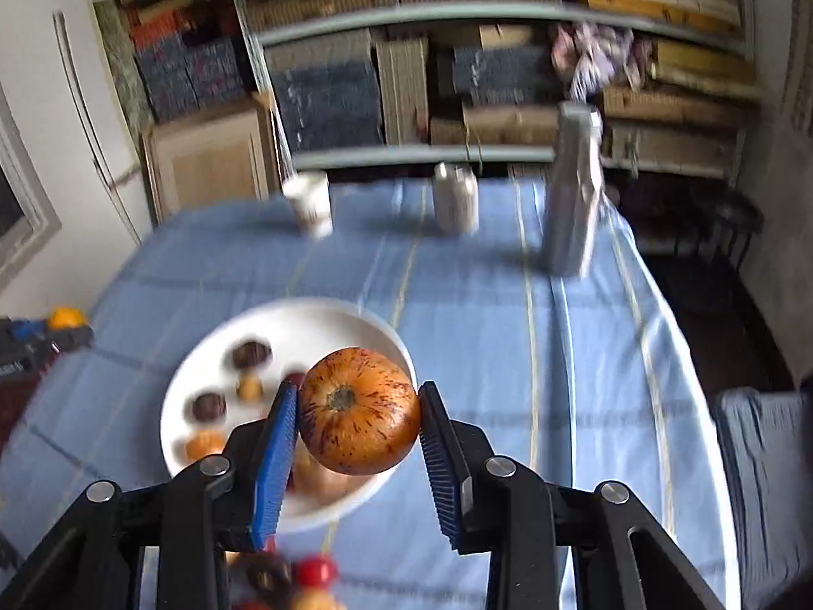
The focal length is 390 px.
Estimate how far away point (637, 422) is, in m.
0.284
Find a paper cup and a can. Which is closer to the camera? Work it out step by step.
Paper cup: pixel (306, 191), depth ~ 56.6 cm
Can: pixel (454, 186), depth ~ 50.3 cm
Depths: 50.3 < 56.6
Closer: can
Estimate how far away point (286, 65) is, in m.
1.244
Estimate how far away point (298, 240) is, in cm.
62.1
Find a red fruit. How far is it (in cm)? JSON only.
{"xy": [316, 570], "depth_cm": 23.4}
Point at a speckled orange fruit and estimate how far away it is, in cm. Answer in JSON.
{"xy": [358, 409], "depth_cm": 10.8}
